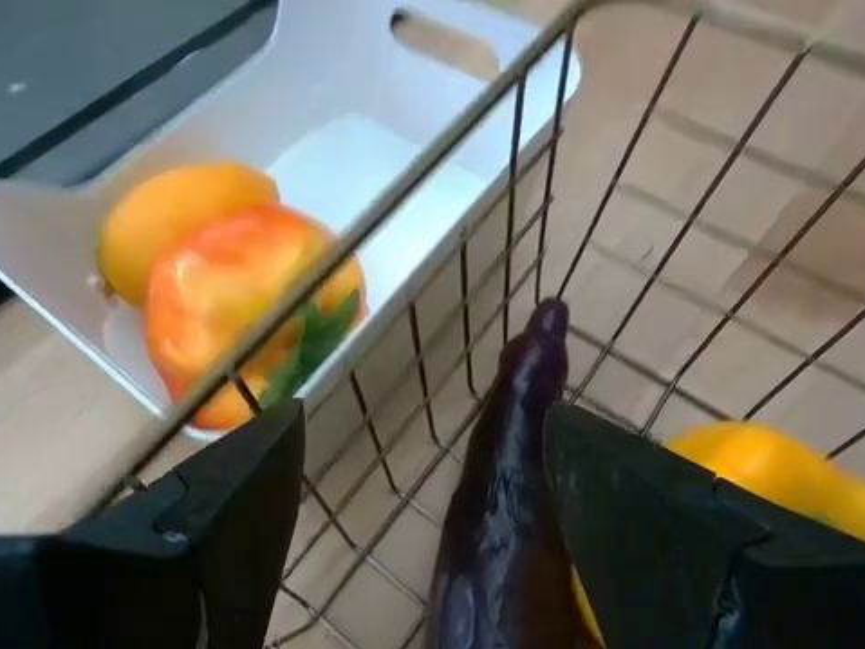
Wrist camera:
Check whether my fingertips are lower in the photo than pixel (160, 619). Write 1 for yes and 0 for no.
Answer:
0
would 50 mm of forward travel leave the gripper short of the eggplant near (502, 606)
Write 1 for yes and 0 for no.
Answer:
0
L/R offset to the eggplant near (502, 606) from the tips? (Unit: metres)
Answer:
0.024 m to the right
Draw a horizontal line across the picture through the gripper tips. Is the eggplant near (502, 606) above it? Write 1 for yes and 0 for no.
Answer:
0
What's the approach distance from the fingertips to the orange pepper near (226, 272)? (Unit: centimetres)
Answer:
8.1 cm
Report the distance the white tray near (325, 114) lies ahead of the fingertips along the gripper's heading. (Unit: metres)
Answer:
0.242 m
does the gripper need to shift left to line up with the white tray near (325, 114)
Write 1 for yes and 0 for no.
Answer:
1
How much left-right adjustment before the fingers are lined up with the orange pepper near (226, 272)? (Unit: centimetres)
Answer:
5.5 cm to the left
